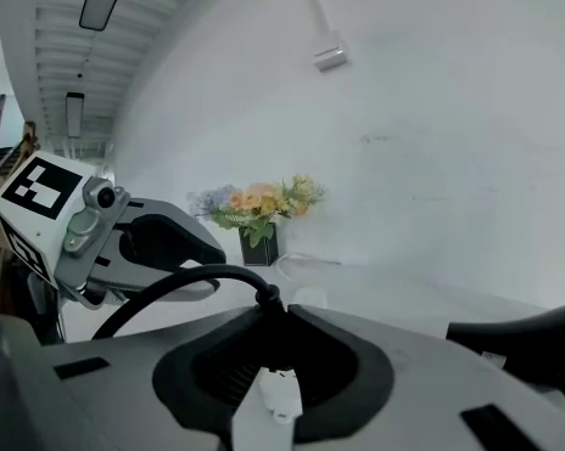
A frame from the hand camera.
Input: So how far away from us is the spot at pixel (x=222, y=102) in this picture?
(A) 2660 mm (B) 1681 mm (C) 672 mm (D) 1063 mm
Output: C
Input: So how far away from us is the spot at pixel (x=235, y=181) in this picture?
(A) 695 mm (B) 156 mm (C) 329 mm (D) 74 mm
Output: A
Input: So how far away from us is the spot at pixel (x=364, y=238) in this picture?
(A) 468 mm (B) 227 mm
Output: A
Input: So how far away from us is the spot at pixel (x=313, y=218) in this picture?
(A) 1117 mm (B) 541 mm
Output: B
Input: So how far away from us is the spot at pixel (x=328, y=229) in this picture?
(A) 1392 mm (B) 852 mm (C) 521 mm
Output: C
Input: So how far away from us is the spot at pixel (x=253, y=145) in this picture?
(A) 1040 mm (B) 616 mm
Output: B
